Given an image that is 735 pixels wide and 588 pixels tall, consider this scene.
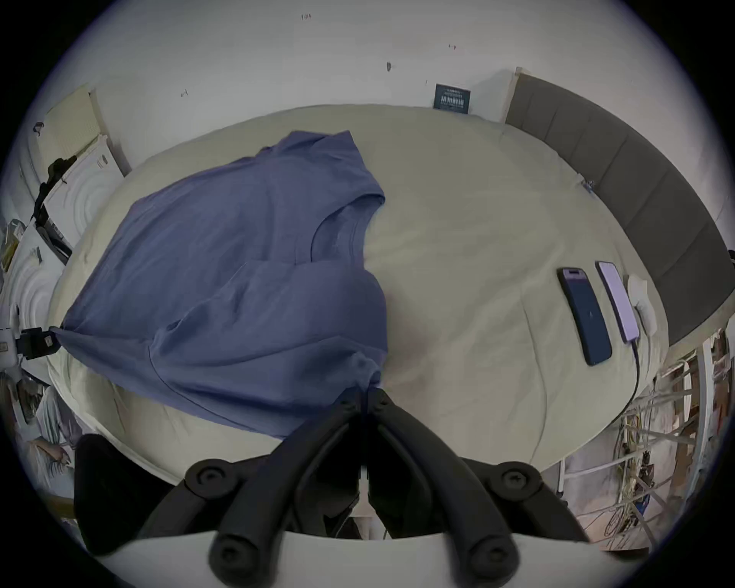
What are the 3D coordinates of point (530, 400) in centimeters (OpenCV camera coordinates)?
(16.7, 10.9, 16.4)

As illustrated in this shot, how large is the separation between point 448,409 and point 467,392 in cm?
2.3

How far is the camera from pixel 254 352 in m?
0.184

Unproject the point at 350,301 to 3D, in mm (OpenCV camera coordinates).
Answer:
(-15, 6, 201)

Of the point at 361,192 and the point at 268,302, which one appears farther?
the point at 361,192

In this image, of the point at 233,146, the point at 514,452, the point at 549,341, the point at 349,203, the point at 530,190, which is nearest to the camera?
the point at 514,452

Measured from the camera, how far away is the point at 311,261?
9.28 inches

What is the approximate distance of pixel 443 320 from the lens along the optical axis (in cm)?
20.7

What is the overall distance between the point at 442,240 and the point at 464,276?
0.185 feet

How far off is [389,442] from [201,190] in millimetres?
500

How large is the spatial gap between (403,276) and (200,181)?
47.3cm

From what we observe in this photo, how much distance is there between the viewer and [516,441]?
0.475ft

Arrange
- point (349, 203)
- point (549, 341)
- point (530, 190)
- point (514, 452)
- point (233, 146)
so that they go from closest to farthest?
point (514, 452)
point (549, 341)
point (349, 203)
point (530, 190)
point (233, 146)

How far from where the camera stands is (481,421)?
0.158 m

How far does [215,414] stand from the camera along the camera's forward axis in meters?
0.156

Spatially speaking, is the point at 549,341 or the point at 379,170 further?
the point at 379,170

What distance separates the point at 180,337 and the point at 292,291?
5.74 inches

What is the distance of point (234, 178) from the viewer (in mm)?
327

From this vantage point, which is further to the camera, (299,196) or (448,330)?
(299,196)

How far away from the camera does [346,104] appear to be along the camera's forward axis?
2.316 ft

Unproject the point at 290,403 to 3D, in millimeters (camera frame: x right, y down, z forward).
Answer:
(-66, 93, 163)

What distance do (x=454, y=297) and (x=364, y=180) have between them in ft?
0.726

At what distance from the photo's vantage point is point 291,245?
0.819 ft
